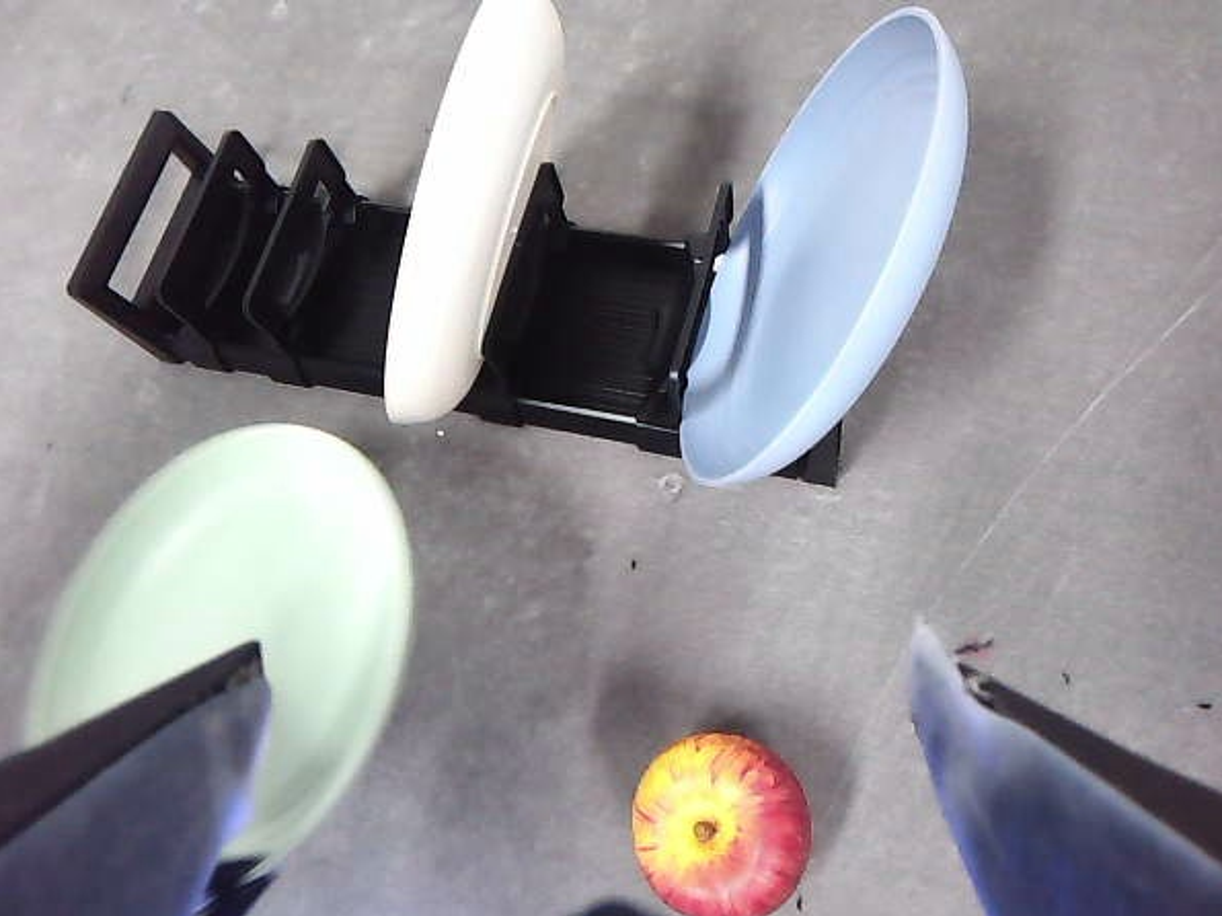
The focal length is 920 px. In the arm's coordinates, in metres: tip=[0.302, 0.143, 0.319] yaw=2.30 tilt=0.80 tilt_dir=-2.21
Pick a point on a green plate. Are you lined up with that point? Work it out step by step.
Green plate: at (265, 535)
Going straight down, the gripper lands at: (724, 820)
Gap right in the image ≈ -0.215 m
Gap up in the image ≈ 0.128 m
Image right, in the arm's axes = (cos(yaw), sin(yaw)) = (cos(2.30), sin(2.30)) = (-0.666, 0.746)
Image up, in the arm's axes = (-sin(yaw), cos(yaw)) = (-0.746, -0.666)
Move = gap right * image right + gap up * image up = -0.215 * (-0.666, 0.746) + 0.128 * (-0.746, -0.666) = (0.048, -0.246) m
Goal = tip + move = (0.302, 0.143) + (0.048, -0.246) = (0.350, -0.103) m
Length of the move = sqrt(0.048^2 + (-0.246)^2) = 0.251 m
Lined up (within 0.02 m)? 0.251 >= 0.02, so no
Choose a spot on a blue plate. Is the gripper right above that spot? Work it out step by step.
Blue plate: at (832, 255)
Going straight down, the gripper lands at: (724, 820)
Gap right in the image ≈ 0.061 m
Gap up in the image ≈ 0.224 m
Image right, in the arm's axes = (cos(yaw), sin(yaw)) = (cos(2.30), sin(2.30)) = (-0.666, 0.746)
Image up, in the arm's axes = (-sin(yaw), cos(yaw)) = (-0.746, -0.666)
Move = gap right * image right + gap up * image up = 0.061 * (-0.666, 0.746) + 0.224 * (-0.746, -0.666) = (-0.208, -0.104) m
Goal = tip + move = (0.302, 0.143) + (-0.208, -0.104) = (0.094, 0.039) m
Length of the move = sqrt((-0.208)^2 + (-0.104)^2) = 0.233 m
Lined up (within 0.02 m)? 0.233 >= 0.02, so no
